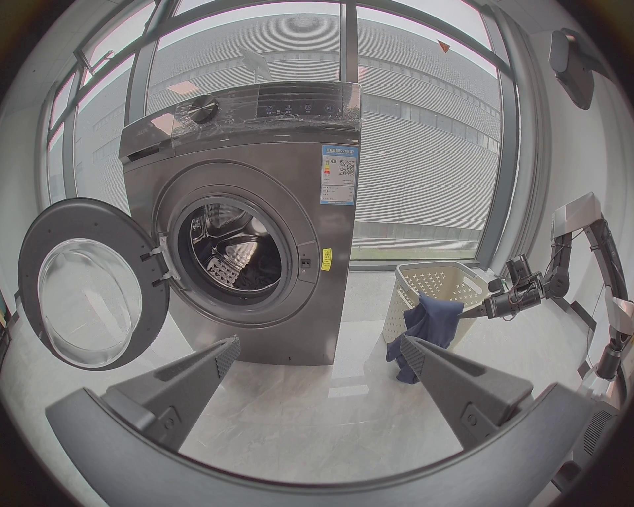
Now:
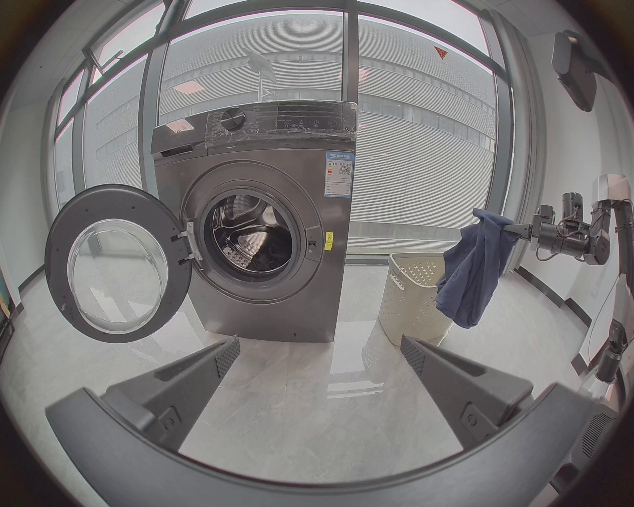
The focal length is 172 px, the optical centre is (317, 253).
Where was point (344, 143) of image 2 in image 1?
[346, 133]
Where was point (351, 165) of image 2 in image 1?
[355, 162]
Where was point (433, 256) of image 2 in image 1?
[442, 266]
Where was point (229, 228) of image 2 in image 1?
[215, 237]
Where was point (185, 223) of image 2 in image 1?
[157, 238]
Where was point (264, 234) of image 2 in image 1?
[253, 244]
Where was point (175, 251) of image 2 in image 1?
[147, 272]
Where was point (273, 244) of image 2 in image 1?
[263, 257]
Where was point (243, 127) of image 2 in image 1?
[215, 119]
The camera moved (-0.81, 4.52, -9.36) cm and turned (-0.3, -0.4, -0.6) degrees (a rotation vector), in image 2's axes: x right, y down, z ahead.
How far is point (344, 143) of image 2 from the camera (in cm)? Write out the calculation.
Same point in image 1: (346, 133)
Lens distortion: too large to triangulate
Estimated depth ~ 35.9 cm
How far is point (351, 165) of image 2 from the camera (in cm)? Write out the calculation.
Same point in image 1: (355, 162)
Lens distortion: too large to triangulate
Estimated depth ~ 38.7 cm
